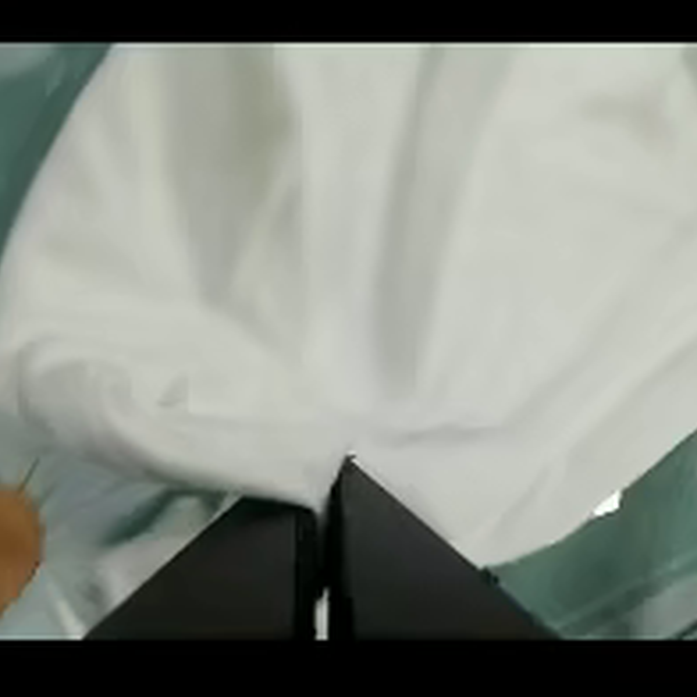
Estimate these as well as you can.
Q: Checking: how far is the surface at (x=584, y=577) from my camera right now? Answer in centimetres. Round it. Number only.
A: 53
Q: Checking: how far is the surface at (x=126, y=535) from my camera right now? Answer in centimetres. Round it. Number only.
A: 27
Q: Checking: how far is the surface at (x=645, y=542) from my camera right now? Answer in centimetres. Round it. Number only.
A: 60
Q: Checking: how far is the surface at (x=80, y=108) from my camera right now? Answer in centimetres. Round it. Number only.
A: 22
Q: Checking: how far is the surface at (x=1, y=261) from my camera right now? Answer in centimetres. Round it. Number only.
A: 21
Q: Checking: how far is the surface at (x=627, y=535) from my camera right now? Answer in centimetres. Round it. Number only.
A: 57
